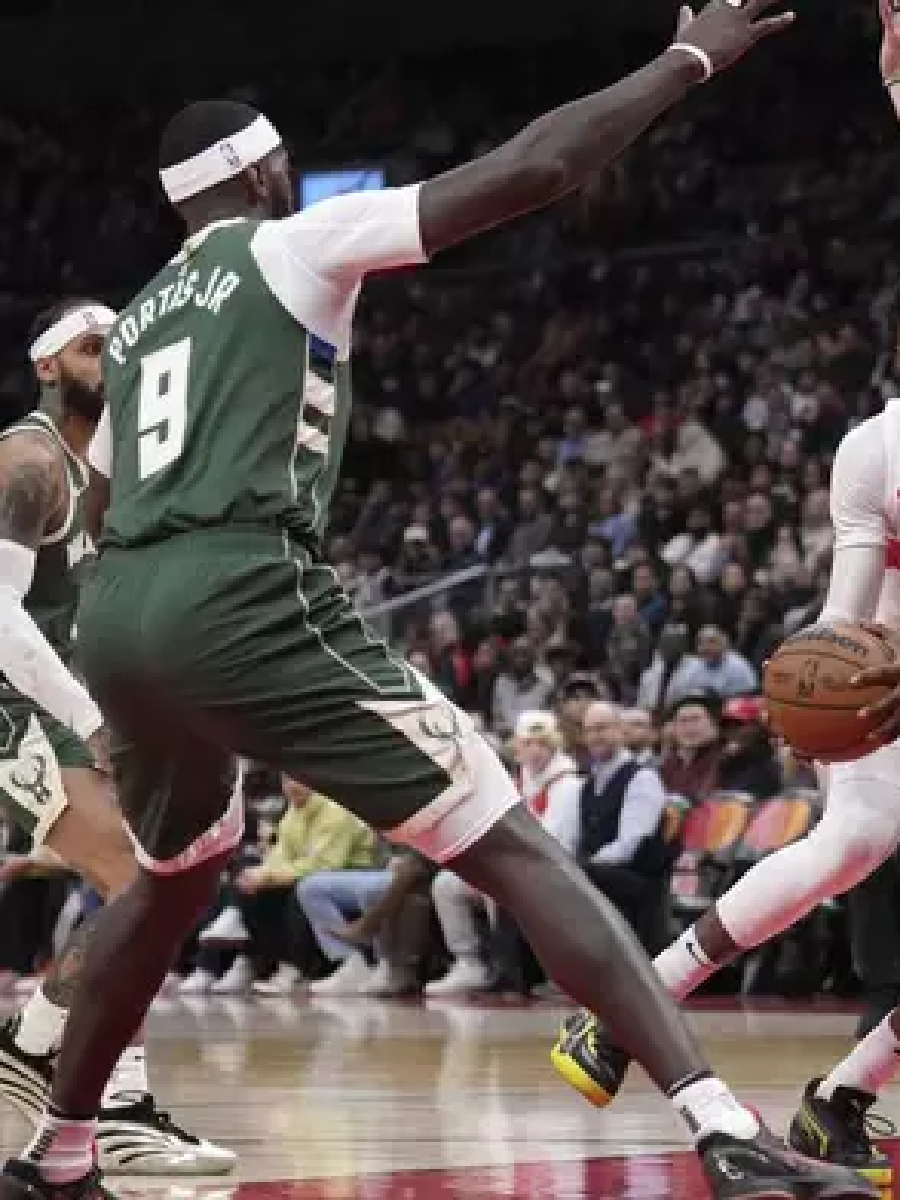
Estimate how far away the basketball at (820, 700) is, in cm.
644.1
